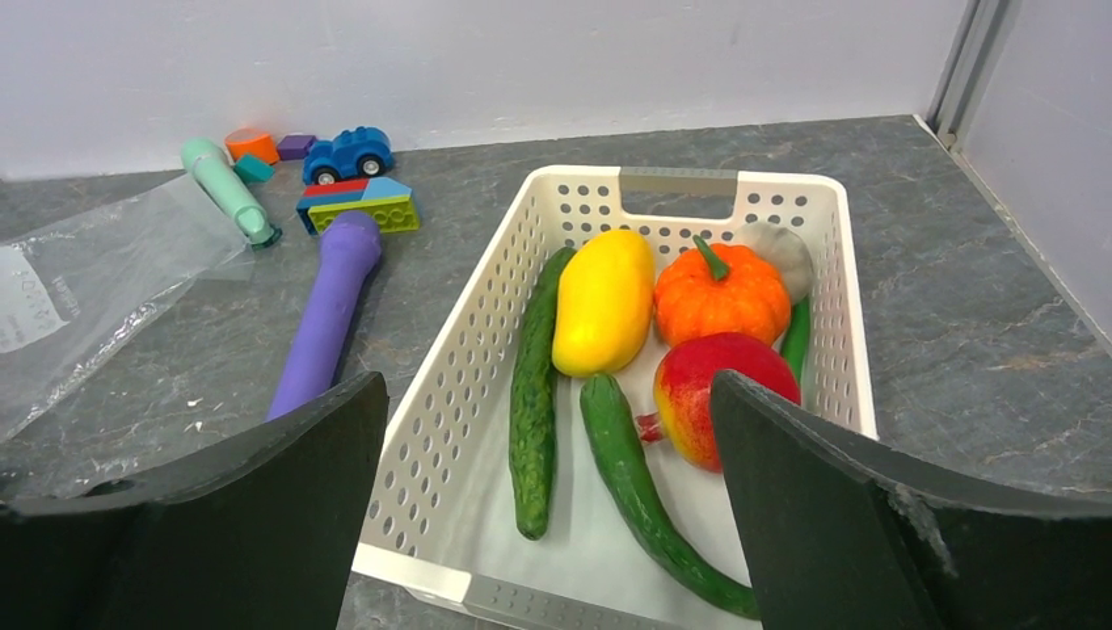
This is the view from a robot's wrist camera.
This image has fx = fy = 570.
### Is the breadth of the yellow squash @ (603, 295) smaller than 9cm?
Yes.

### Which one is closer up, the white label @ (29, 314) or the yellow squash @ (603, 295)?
The yellow squash.

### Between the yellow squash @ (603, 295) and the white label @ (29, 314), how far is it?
53.6cm.

